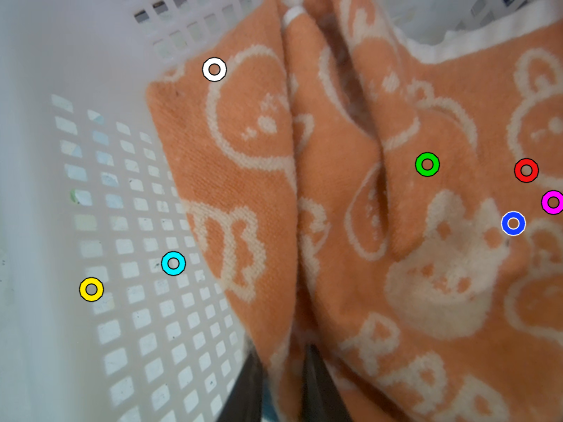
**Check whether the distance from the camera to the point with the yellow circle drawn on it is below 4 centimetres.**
No

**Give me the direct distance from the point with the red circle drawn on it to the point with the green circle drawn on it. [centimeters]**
4.2

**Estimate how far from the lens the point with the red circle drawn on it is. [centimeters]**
9.8

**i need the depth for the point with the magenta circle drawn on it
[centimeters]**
9.6

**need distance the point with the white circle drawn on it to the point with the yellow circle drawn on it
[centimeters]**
9.1

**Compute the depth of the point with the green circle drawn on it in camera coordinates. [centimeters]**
9.8

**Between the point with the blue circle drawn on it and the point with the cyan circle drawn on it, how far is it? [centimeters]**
15.7

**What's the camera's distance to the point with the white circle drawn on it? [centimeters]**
9.2

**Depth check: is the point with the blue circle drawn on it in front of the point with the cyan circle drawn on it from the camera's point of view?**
Yes

